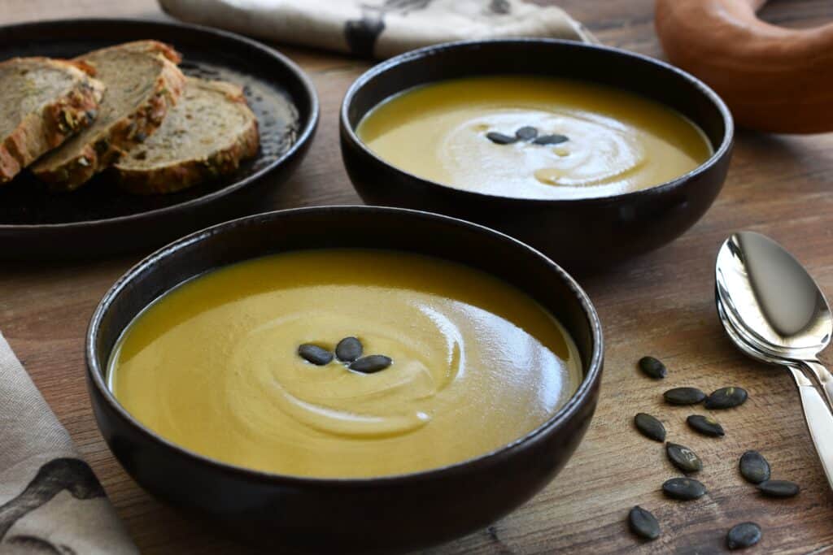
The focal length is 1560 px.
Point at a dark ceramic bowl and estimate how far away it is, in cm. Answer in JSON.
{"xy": [547, 218], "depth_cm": 58.0}
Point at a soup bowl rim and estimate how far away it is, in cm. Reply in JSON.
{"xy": [381, 479], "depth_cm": 44.5}
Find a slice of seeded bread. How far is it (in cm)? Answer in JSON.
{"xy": [118, 110], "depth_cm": 68.5}
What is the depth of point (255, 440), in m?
0.483
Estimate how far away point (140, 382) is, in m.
0.506
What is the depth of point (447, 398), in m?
0.498
